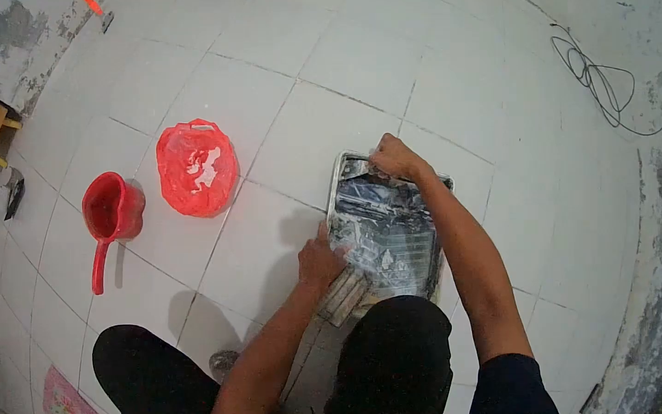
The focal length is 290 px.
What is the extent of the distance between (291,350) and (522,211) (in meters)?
0.725

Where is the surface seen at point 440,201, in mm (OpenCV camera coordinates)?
(172, -8, 425)

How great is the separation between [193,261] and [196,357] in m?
0.250

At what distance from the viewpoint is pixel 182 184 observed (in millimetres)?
573

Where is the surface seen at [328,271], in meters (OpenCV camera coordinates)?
(-0.004, 0.122, 0.533)

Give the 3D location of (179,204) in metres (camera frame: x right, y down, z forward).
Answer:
(-0.326, -0.002, 0.555)

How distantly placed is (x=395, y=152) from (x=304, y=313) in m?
0.314

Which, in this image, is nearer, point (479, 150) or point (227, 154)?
point (227, 154)

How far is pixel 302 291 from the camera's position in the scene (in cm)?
48.7

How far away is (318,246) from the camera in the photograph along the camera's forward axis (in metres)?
0.558

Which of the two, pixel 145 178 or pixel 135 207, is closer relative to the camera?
pixel 135 207

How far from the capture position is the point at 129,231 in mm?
547

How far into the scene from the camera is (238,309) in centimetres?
60.4

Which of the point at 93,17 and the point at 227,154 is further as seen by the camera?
the point at 93,17

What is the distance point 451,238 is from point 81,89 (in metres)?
1.182

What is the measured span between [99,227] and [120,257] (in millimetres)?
147

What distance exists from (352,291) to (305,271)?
4.04 inches

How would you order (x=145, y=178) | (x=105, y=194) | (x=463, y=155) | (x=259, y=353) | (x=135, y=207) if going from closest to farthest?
1. (x=259, y=353)
2. (x=105, y=194)
3. (x=135, y=207)
4. (x=145, y=178)
5. (x=463, y=155)

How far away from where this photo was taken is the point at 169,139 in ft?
1.870

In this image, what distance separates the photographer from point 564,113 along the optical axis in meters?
0.761

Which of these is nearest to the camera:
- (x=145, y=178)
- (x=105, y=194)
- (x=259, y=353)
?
(x=259, y=353)

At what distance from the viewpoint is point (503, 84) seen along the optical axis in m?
0.758

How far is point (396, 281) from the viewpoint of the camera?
0.602 m
